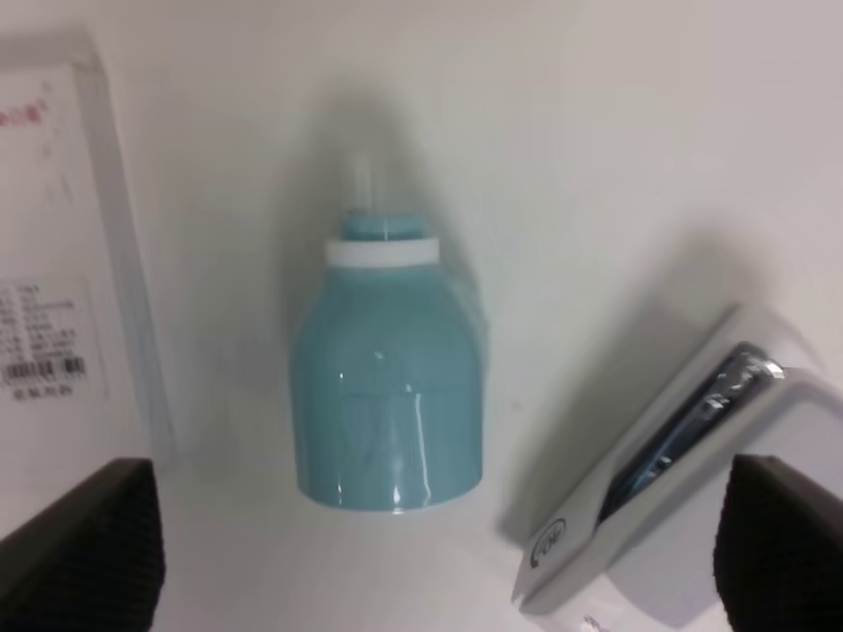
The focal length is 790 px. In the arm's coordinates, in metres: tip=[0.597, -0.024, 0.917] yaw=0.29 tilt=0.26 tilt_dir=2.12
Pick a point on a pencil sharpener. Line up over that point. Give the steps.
Pencil sharpener: pixel (383, 396)
Spot straight below the gripper: (460, 373)
Error right in the image ≈ -0.021 m
Error up in the image ≈ -0.004 m
Image right, in the arm's axes = (cos(yaw), sin(yaw)) = (cos(0.29), sin(0.29)) = (0.958, 0.286)
Image up, in the arm's axes = (-sin(yaw), cos(yaw)) = (-0.286, 0.958)
Move = error right × image right + error up × image up = -0.021 × (0.958, 0.286) + (-0.004) × (-0.286, 0.958) = (-0.019, -0.010) m
New position = tip + move = (0.597, -0.024) + (-0.019, -0.010) = (0.578, -0.034) m
Length of the move = √((-0.019)² + (-0.010)²) = 0.021 m
Lined up to begin with (within 0.02 m)? 0.021 ≥ 0.02, so no
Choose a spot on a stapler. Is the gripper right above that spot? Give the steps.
Stapler: pixel (685, 500)
Spot straight below the gripper: (460, 373)
Error right in the image ≈ 0.067 m
Error up in the image ≈ -0.041 m
Image right, in the arm's axes = (cos(yaw), sin(yaw)) = (cos(0.29), sin(0.29)) = (0.958, 0.286)
Image up, in the arm's axes = (-sin(yaw), cos(yaw)) = (-0.286, 0.958)
Move = error right × image right + error up × image up = 0.067 × (0.958, 0.286) + (-0.041) × (-0.286, 0.958) = (0.076, -0.020) m
New position = tip + move = (0.597, -0.024) + (0.076, -0.020) = (0.673, -0.044) m
Length of the move = √(0.076² + (-0.020)²) = 0.079 m
Lined up (within 0.02 m)? 0.079 ≥ 0.02, so no
